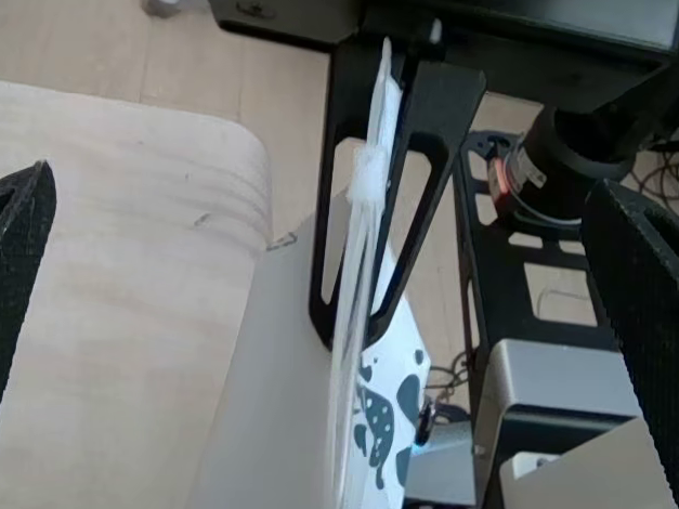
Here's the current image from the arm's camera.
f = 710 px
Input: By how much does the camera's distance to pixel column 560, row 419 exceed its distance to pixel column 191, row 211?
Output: 18.5 centimeters
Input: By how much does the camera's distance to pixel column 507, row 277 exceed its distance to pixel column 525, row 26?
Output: 40.5 centimeters
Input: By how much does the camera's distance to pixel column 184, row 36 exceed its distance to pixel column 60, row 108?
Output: 104.5 centimeters
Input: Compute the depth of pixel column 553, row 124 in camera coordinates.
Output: 54.8 centimeters
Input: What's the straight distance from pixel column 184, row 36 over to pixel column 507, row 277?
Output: 103.0 centimeters
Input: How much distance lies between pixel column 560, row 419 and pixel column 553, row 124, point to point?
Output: 21.6 centimeters
